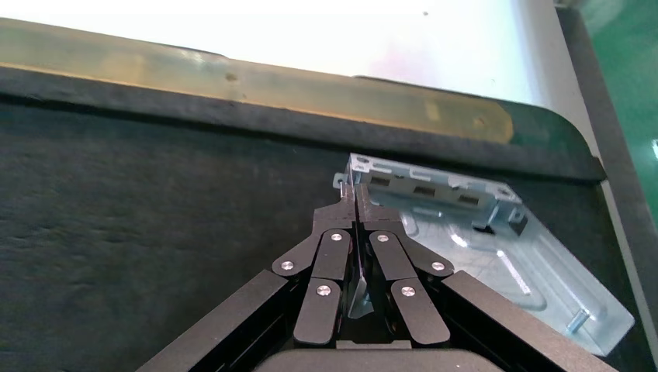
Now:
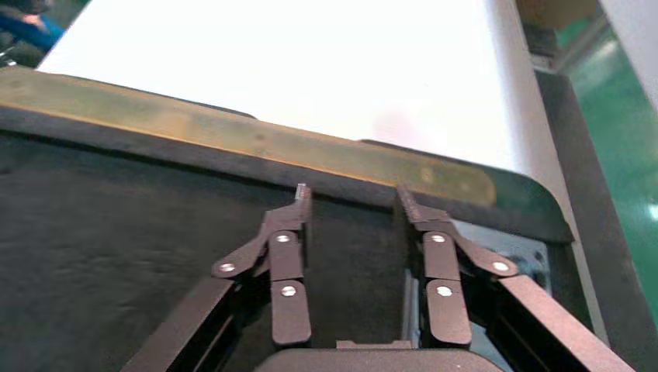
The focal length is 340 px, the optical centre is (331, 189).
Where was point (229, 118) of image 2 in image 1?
[192, 57]
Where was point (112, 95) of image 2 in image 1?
[46, 36]
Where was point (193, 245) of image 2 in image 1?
[157, 207]
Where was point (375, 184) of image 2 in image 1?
[372, 124]
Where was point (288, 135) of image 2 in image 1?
[265, 73]
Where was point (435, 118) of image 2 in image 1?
[438, 50]
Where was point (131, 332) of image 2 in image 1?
[86, 315]
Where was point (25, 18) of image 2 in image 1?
out of view
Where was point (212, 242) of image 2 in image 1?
[180, 202]
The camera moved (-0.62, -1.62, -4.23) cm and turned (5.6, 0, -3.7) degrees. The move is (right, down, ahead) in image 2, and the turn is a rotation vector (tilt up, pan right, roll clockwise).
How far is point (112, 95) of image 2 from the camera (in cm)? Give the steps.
Same point in image 1: (46, 36)
Lens distortion: small
Corrected for the turn = (46, 36) rotated by (-5.6, 0, 3.7) degrees = (66, 57)
Shift in x = 66 - 112 = -46 px
Pixels from centre = 66 - 331 = -265 px
Depth = (focal length · move right - pixels from centre · move ahead) / shift = (340 · (-0.62) - (-265) · (-4.23)) / (-46) = (-210.8 - 1120.95) / (-46) = -1331.75 / (-46) = 29.0 cm
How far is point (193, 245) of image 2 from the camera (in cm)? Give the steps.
Same point in image 1: (157, 207)
Lens distortion: small
Corrected for the turn = (157, 207) rotated by (-5.6, 0, 3.7) degrees = (154, 229)
Shift in x = 154 - 193 = -39 px
Pixels from centre = 154 - 331 = -177 px
Depth = (focal length · move right - pixels from centre · move ahead) / shift = (340 · (-0.62) - (-177) · (-4.23)) / (-39) = (-210.8 - 748.71) / (-39) = -959.51 / (-39) = 24.6 cm
